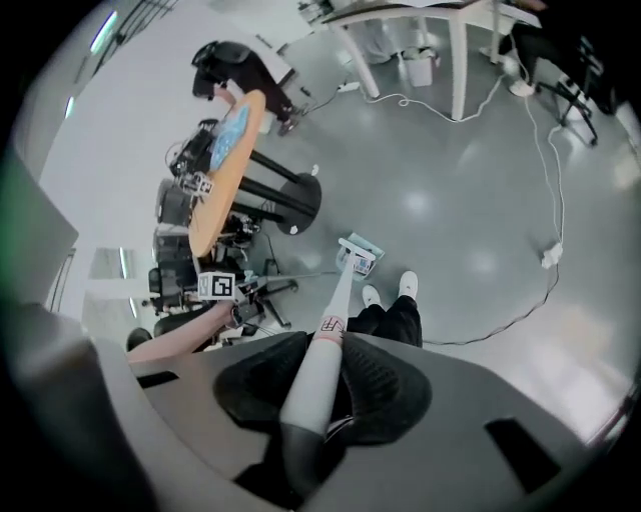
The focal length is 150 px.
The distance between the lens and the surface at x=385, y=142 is 91 centimetres.
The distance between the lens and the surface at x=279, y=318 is 134 centimetres.
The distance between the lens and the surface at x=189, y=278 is 167 centimetres.
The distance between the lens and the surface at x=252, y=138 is 45 centimetres.
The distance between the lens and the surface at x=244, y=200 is 197 centimetres.
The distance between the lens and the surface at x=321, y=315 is 119 centimetres.
